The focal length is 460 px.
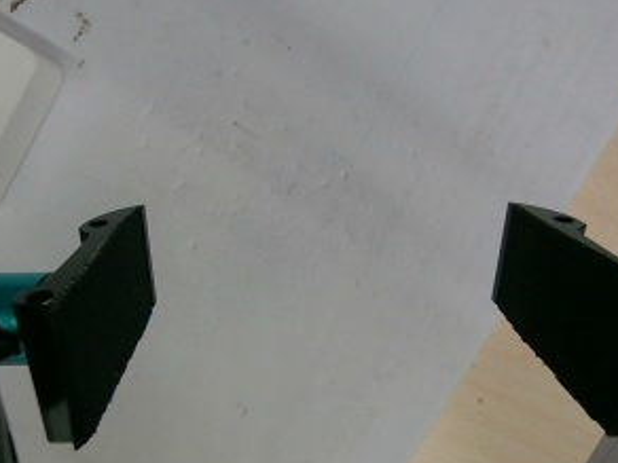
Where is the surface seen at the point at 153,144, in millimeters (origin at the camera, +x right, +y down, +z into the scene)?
(-82, -46, 238)

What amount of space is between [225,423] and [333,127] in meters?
0.177

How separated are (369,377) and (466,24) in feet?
0.666

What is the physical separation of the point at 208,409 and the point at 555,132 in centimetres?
25.0

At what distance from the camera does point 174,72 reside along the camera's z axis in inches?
9.27

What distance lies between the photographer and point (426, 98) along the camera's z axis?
25.5 cm

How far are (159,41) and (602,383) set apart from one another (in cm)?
23.4

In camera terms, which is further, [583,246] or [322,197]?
[322,197]

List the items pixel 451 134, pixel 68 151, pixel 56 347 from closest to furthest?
pixel 56 347 < pixel 68 151 < pixel 451 134

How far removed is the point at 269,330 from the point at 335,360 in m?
0.042

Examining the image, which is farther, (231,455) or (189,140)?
(231,455)

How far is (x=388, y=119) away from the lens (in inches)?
9.97

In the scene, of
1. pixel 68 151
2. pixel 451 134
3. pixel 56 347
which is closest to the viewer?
pixel 56 347

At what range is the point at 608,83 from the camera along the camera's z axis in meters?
0.267

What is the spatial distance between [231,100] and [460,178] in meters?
0.133

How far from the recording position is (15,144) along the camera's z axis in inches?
8.48

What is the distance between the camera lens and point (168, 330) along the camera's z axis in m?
0.249

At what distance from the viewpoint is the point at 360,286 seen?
0.857 ft

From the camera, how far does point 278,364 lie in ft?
0.852

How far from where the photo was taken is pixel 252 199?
0.814 feet

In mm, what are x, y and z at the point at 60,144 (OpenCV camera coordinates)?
(-130, -45, 231)

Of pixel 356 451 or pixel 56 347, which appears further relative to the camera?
pixel 356 451

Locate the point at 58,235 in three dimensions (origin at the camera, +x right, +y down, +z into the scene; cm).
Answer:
(-13.4, 0.2, 23.6)
